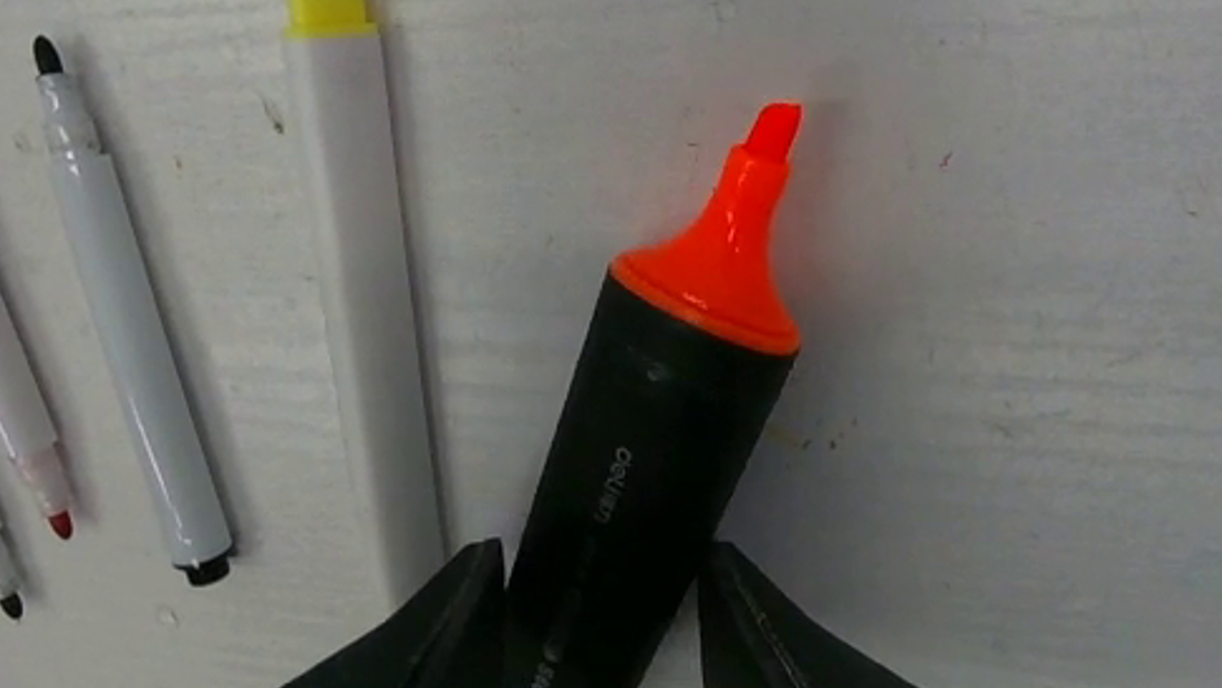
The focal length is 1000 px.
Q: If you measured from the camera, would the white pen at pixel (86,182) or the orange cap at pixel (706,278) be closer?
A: The orange cap
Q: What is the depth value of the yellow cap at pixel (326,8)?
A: 12.7 cm
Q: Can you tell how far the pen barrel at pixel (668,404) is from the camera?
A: 12.7 cm
